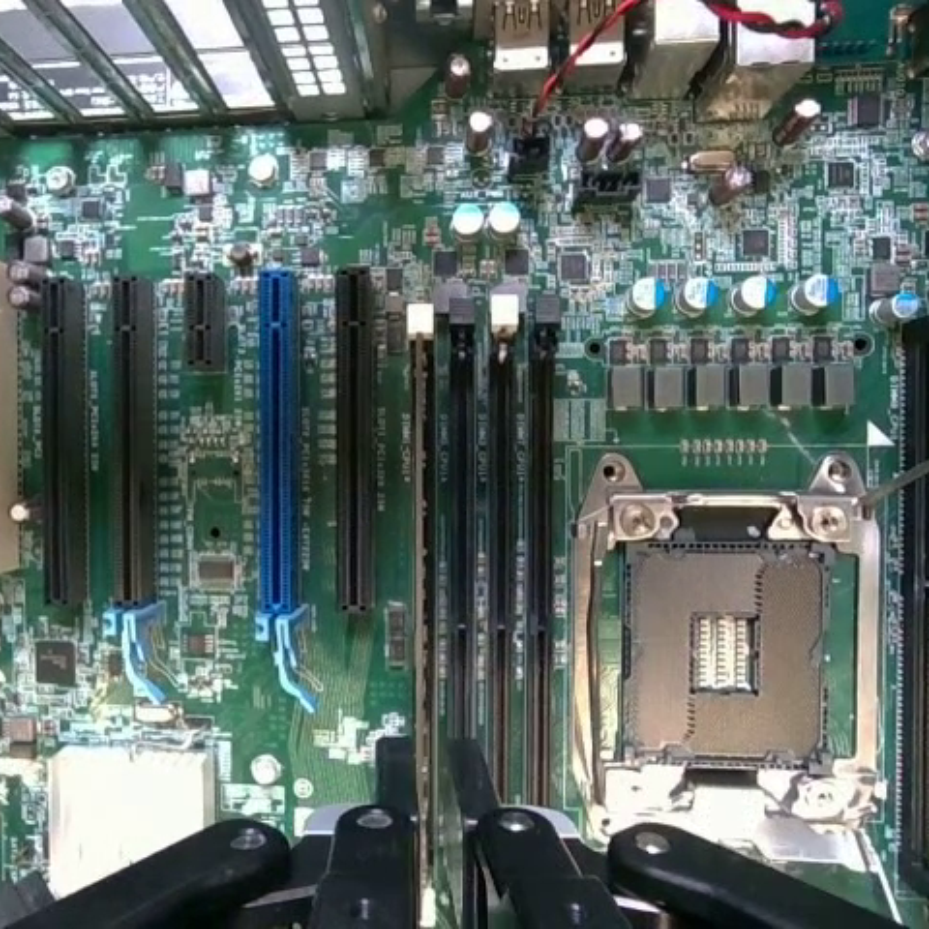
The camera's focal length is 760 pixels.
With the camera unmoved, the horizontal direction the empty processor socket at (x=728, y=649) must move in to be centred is left.
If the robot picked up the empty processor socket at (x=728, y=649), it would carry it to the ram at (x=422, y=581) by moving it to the left in the frame.
